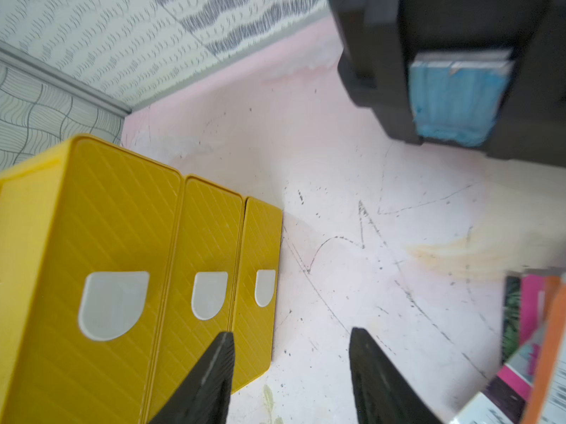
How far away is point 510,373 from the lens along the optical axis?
0.17 meters

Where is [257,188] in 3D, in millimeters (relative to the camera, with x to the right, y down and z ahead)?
(-37, -33, 358)

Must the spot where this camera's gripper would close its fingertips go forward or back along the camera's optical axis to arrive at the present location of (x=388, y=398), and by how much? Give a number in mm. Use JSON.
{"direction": "back", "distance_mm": 34}

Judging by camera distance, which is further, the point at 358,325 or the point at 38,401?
the point at 358,325

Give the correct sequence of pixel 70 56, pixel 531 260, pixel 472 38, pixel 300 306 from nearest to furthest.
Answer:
pixel 472 38, pixel 531 260, pixel 300 306, pixel 70 56

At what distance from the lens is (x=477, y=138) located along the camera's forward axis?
6.20 inches

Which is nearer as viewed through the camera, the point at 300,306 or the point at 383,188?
the point at 383,188

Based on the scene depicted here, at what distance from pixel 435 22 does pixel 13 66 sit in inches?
31.89

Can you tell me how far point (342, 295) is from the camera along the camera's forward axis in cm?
26.2

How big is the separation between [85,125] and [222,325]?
691 millimetres

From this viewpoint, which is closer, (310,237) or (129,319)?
(129,319)

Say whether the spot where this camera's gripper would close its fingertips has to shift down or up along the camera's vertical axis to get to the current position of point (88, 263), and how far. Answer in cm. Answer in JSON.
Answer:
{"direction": "up", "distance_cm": 2.1}

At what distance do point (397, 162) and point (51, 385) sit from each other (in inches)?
12.13

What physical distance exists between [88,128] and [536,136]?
85.8 centimetres

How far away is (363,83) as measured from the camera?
168 millimetres

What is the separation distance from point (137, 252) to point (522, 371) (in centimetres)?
28.1

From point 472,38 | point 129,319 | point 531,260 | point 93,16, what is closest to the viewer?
point 472,38

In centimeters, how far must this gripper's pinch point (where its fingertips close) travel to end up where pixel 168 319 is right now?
13.2

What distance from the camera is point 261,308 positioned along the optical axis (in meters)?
0.28

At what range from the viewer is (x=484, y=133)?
15.1cm

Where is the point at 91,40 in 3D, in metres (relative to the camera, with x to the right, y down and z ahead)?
(-0.384, -0.322, 0.483)

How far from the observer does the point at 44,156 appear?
0.529 ft

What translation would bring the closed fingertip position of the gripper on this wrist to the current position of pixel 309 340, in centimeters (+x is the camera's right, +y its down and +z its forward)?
(2.7, 8.8, 17.7)

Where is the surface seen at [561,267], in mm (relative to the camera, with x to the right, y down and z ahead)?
(214, 40, 177)

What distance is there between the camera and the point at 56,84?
584 millimetres

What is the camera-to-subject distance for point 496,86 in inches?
4.50

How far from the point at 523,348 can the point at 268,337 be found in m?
0.23
